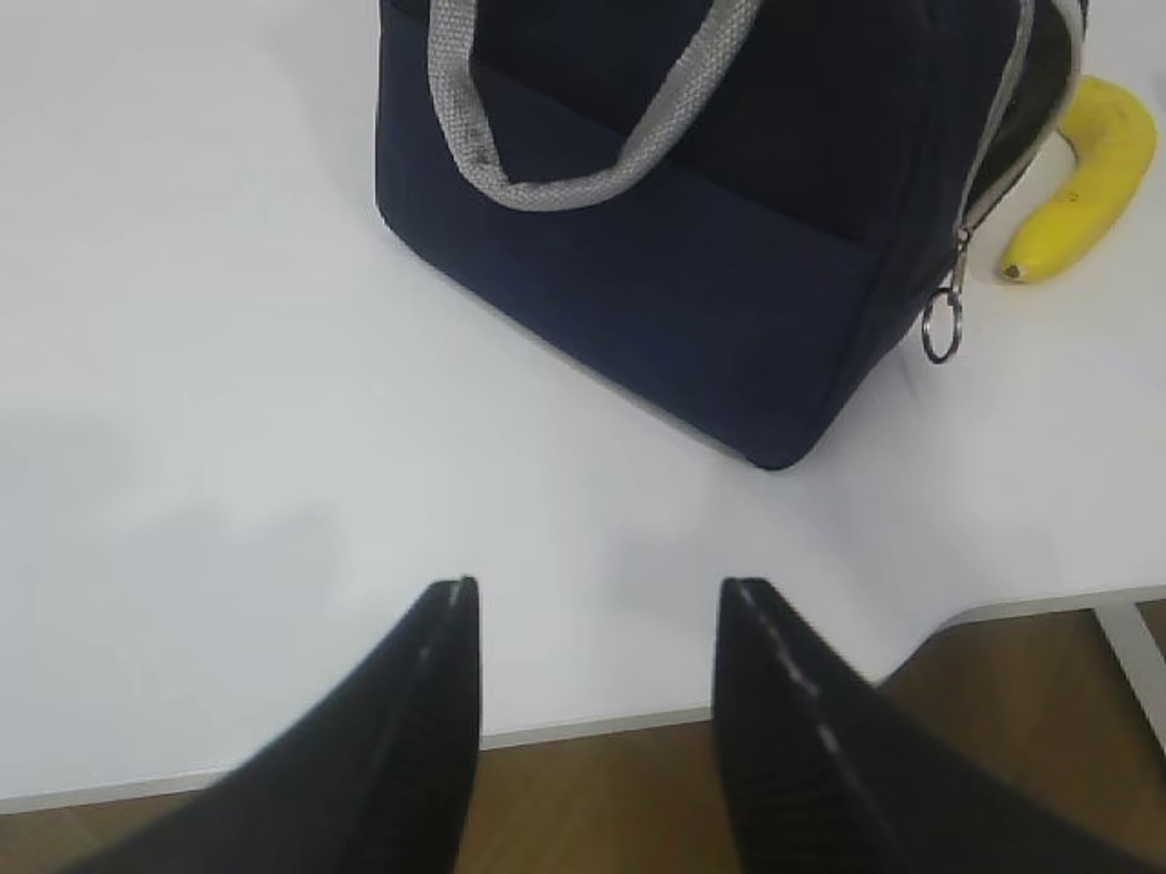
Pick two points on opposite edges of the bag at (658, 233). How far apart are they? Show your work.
Physical size ~ 22.3 cm
Edge pixels: (398, 233), (970, 233)
Size in the image = 970 - 398 = 572 px
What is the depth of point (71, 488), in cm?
31.2
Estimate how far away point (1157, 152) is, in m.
0.49
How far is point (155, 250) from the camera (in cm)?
38.0
